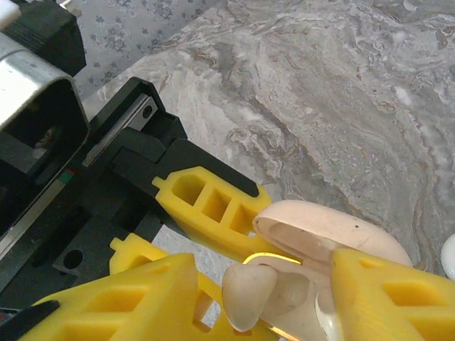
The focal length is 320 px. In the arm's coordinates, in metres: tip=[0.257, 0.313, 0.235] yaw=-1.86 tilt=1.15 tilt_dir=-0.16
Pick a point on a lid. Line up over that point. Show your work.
Lid: at (309, 230)
Spot straight below the gripper: (269, 271)
Offset right in the image ≈ 0.014 m
Offset up in the image ≈ 0.009 m
Image right, in the arm's axes = (cos(yaw), sin(yaw)) = (cos(-1.86), sin(-1.86)) = (-0.285, -0.958)
Image up, in the arm's axes = (-sin(yaw), cos(yaw)) = (0.958, -0.285)
Move = offset right × image right + offset up × image up = 0.014 × (-0.285, -0.958) + 0.009 × (0.958, -0.285) = (0.005, -0.016) m
Target = tip + move = (0.257, 0.313) + (0.005, -0.016) = (0.262, 0.297) m
Distance to move = √(0.005² + (-0.016)²) = 0.017 m
Lined up before moving (within 0.02 m)? 0.017 < 0.02, so yes
